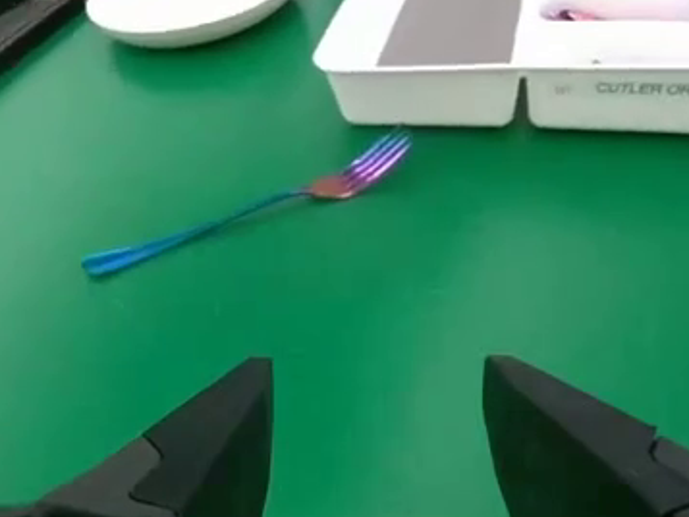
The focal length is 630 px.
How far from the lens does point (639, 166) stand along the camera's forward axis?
36.0 centimetres

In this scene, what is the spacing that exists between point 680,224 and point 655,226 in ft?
0.040

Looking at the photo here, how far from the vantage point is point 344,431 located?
0.264 m

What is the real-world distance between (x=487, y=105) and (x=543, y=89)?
0.034 meters

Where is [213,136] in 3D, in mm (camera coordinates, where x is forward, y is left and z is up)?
(441, 92, 86)

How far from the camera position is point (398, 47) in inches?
19.10

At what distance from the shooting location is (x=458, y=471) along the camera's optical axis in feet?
0.803

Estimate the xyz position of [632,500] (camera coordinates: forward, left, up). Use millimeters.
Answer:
(64, -30, -25)

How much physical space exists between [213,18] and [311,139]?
0.175m

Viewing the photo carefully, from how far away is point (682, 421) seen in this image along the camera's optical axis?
0.814 feet

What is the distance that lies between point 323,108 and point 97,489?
40.7 centimetres

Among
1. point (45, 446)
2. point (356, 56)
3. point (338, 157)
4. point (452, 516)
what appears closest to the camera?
point (452, 516)

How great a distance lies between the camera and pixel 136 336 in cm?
31.7

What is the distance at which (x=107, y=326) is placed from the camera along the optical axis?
32.4 centimetres

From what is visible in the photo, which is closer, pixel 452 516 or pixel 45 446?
pixel 452 516

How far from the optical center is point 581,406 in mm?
85

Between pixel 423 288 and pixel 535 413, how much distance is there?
231 mm

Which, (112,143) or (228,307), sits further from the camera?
(112,143)

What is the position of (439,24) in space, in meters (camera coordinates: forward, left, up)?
(0.505, -0.074, 0.185)

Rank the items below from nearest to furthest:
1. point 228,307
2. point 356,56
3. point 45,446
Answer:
point 45,446, point 228,307, point 356,56

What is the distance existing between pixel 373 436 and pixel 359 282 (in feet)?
0.292

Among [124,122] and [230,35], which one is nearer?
[124,122]

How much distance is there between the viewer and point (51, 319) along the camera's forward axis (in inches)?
13.18
